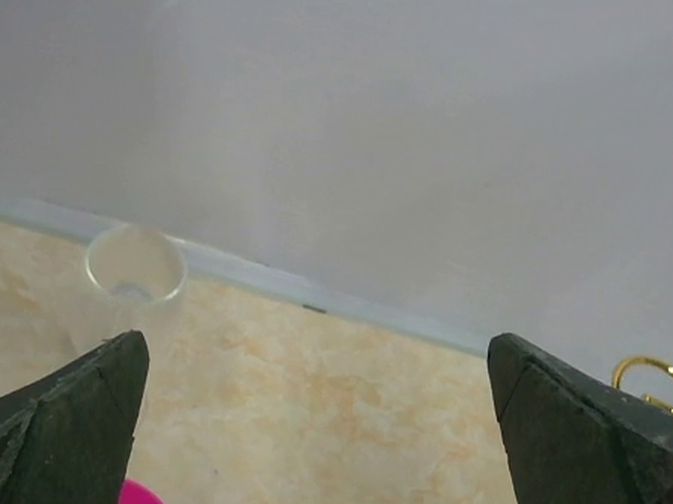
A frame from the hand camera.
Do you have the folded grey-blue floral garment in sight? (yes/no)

no

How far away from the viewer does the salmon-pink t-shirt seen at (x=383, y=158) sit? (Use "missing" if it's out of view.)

missing

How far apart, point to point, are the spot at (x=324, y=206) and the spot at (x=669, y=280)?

362 millimetres

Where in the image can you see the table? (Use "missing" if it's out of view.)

(x=322, y=423)

